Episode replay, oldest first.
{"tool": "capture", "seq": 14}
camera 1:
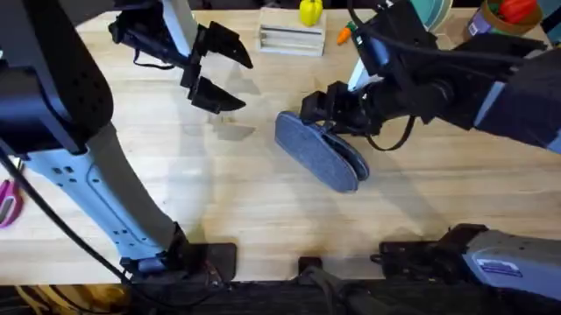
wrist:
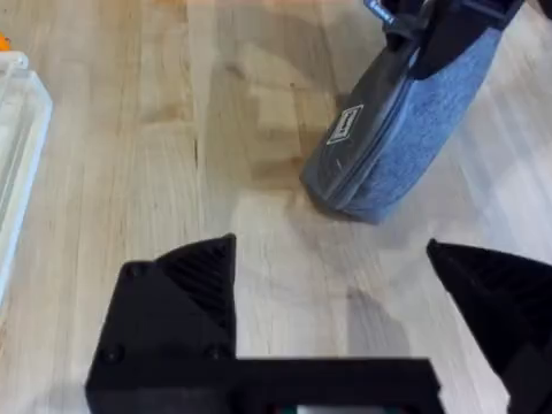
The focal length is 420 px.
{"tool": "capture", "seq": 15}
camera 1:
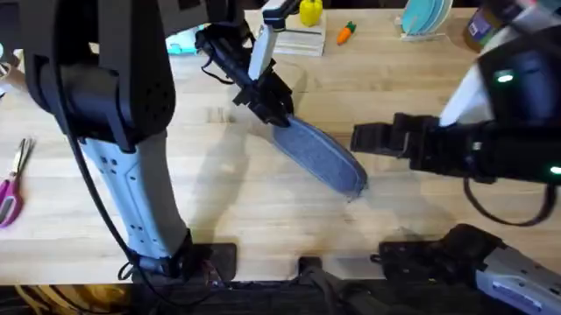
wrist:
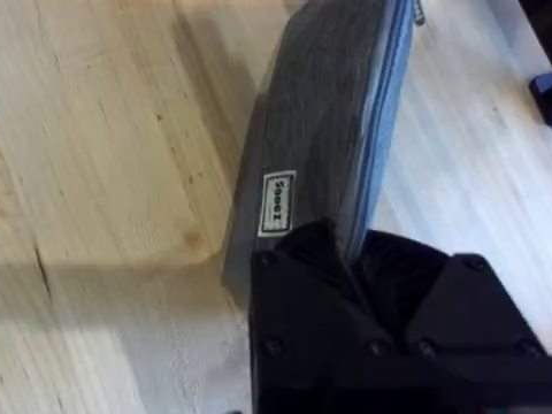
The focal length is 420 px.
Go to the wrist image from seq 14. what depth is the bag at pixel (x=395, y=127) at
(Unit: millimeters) 274mm
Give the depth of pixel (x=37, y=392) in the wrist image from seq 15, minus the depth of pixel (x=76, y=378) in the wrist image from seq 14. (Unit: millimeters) -63mm
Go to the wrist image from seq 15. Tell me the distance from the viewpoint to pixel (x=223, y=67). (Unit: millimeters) 292mm
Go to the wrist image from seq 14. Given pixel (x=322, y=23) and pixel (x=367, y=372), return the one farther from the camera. pixel (x=322, y=23)
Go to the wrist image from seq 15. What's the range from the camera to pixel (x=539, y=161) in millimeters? 371mm
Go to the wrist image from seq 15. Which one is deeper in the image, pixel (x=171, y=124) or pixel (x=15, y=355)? pixel (x=171, y=124)
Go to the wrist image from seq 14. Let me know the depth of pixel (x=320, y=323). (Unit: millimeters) 306mm
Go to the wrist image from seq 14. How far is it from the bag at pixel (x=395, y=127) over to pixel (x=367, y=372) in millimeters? 199mm
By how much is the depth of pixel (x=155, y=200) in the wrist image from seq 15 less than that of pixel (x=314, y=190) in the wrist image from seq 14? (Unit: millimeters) 85mm
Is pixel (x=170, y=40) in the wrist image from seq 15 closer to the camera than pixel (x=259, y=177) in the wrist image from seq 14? yes
